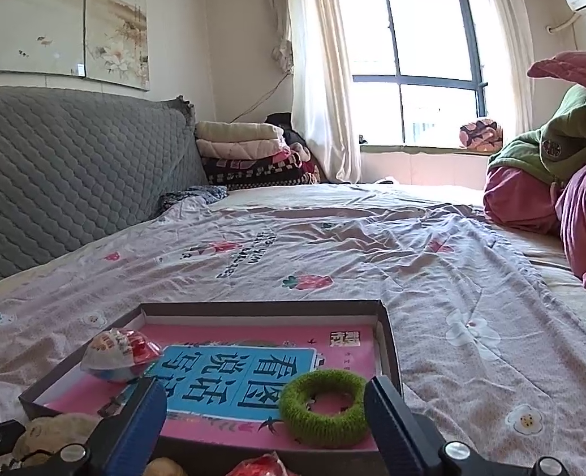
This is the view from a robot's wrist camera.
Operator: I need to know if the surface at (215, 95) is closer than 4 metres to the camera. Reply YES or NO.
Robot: YES
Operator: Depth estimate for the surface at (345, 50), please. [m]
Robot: 2.553 metres
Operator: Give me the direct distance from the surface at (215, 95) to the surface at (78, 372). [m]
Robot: 2.918 metres
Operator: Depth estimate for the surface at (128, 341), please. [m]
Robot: 0.279 metres
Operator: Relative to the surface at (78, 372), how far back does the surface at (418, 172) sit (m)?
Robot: 2.523 metres
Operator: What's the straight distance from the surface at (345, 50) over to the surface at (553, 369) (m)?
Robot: 2.854 metres
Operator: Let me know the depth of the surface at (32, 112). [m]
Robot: 0.799 metres
